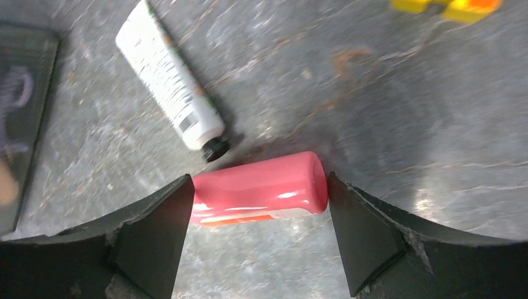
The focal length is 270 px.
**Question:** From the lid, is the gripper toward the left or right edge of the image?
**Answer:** right

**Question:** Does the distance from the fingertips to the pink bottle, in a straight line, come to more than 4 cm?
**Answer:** No.

